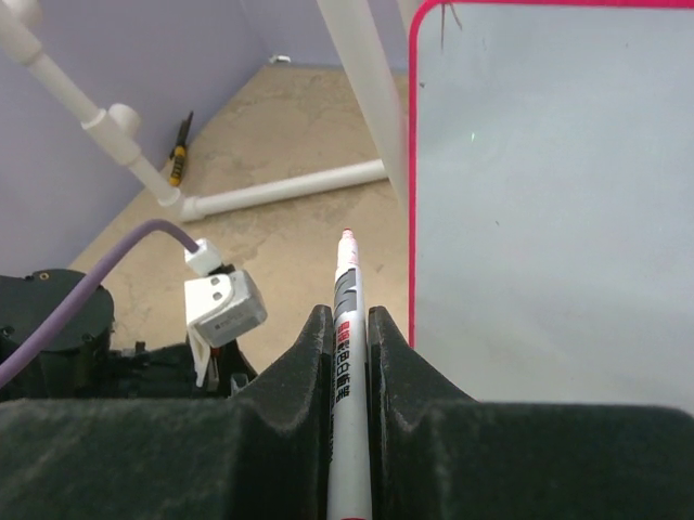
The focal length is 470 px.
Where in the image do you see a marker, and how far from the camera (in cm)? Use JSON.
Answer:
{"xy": [346, 282], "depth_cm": 15.6}

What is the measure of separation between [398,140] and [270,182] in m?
0.353

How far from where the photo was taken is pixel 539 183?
258mm

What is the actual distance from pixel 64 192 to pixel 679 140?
0.773 meters

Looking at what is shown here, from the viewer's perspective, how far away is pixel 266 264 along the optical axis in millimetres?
583

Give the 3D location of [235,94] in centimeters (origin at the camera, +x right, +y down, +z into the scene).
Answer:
(-20.5, -30.6, 87.7)

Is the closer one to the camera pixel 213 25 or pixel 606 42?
pixel 606 42

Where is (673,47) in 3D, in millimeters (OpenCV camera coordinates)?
(136, -88, 191)

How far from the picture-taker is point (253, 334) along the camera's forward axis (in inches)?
20.67

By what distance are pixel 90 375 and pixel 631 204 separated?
0.310 m

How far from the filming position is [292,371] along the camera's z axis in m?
0.098

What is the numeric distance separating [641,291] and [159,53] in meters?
0.793

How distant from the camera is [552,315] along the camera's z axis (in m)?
0.287

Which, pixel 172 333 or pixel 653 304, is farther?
pixel 172 333

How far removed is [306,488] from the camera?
0.230 ft

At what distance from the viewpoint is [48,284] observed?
0.871 feet

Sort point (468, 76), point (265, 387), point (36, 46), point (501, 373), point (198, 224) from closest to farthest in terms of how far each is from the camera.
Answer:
1. point (265, 387)
2. point (468, 76)
3. point (501, 373)
4. point (36, 46)
5. point (198, 224)

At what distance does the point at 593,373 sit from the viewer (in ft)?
0.928
